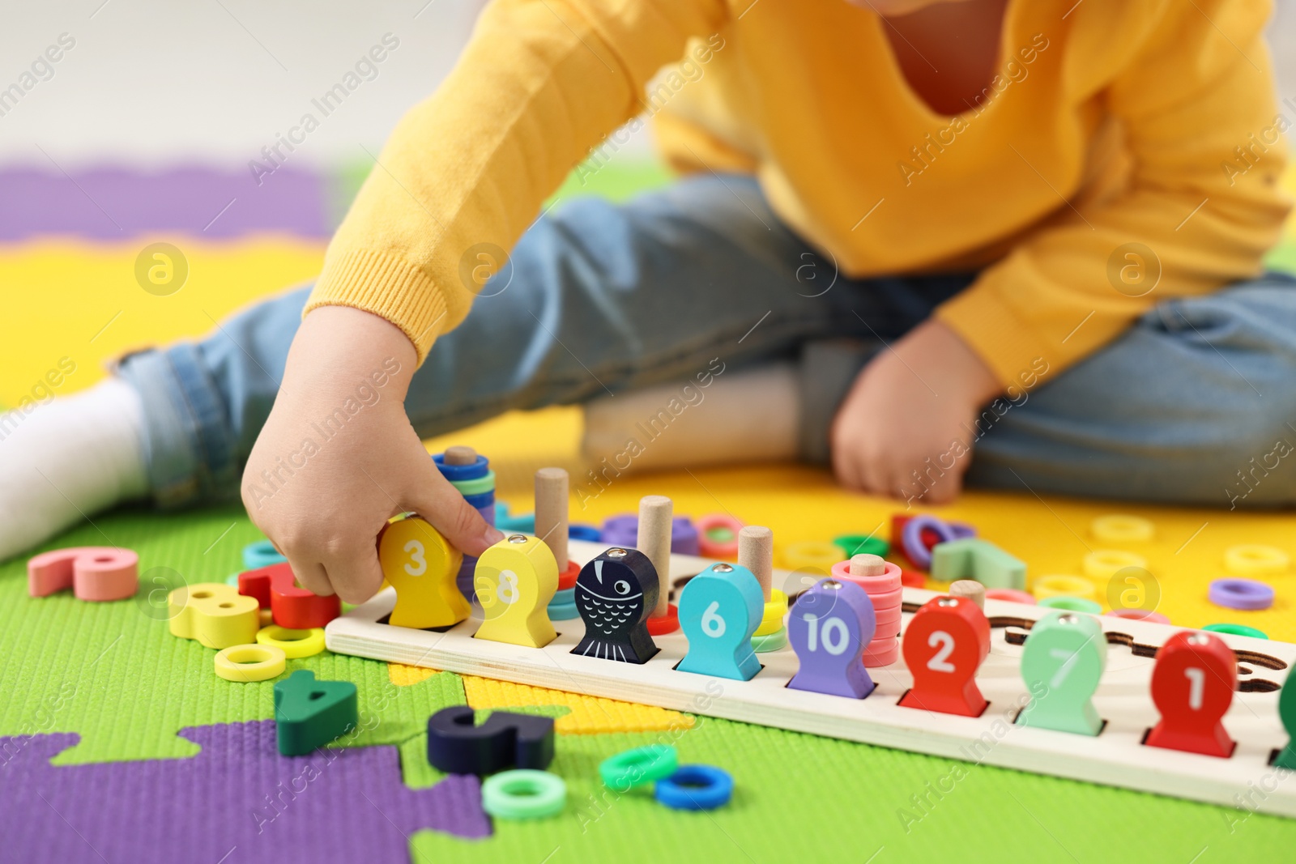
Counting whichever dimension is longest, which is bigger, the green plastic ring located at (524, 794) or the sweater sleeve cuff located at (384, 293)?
sweater sleeve cuff
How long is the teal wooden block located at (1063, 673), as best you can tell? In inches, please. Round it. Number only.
2
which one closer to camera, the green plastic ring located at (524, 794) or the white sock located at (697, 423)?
green plastic ring
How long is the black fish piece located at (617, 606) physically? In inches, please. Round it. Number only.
2
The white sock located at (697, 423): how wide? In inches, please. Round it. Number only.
2
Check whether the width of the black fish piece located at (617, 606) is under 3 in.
Yes
